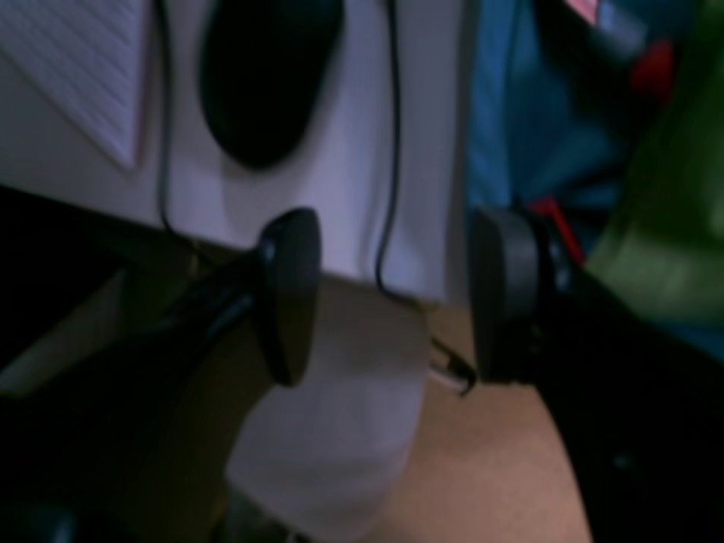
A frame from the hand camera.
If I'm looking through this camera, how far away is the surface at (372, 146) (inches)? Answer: 8.5 in
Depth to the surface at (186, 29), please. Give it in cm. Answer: 28.3 cm
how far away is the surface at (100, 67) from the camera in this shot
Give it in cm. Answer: 34.3 cm
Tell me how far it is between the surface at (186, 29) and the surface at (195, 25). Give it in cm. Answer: 0.9 cm
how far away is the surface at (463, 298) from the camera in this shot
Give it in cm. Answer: 19.9 cm
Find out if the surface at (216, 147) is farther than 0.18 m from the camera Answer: Yep
